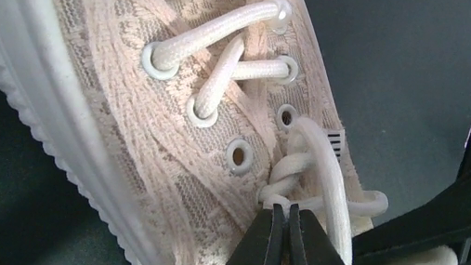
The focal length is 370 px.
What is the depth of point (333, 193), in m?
0.085
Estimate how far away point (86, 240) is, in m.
0.113
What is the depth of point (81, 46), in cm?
7.4
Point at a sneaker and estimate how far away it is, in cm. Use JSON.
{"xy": [152, 48], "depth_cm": 8.3}
